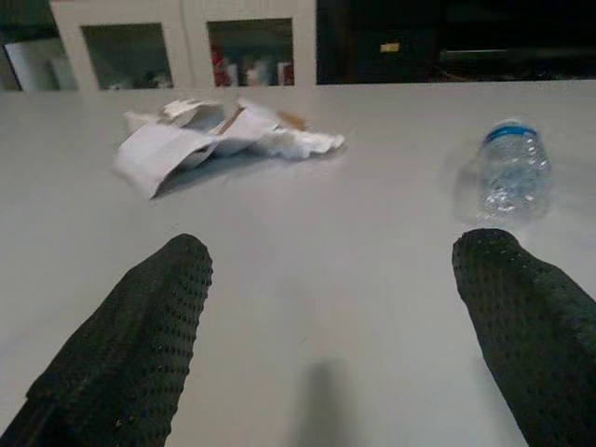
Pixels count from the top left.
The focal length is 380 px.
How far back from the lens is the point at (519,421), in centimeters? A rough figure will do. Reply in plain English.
From the viewpoint of this photo, the point at (519,421) is 7cm away.
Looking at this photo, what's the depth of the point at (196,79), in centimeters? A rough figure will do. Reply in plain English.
From the lens, the point at (196,79) is about 112cm away.
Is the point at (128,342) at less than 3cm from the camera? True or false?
false
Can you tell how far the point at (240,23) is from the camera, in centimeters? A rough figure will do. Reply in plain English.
Seen from the camera, the point at (240,23) lies at a depth of 106cm.
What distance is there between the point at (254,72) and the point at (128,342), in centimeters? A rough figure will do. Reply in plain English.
The direct distance between the point at (254,72) and the point at (128,342) works out to 123cm.
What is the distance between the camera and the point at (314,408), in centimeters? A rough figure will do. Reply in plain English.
In this image, the depth of the point at (314,408) is roughly 16cm.
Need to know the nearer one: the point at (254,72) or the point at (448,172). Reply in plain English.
Measured from the camera, the closer of the point at (254,72) and the point at (448,172) is the point at (448,172).
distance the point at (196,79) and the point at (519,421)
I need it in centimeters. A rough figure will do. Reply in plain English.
Straight-line distance, the point at (196,79) to the point at (519,421): 120cm.
